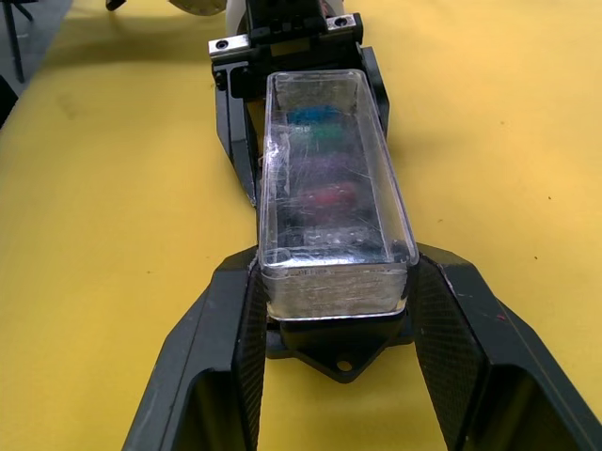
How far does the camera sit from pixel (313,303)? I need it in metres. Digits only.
0.089
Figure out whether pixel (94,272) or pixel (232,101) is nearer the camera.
pixel (94,272)
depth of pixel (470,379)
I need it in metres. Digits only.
0.061
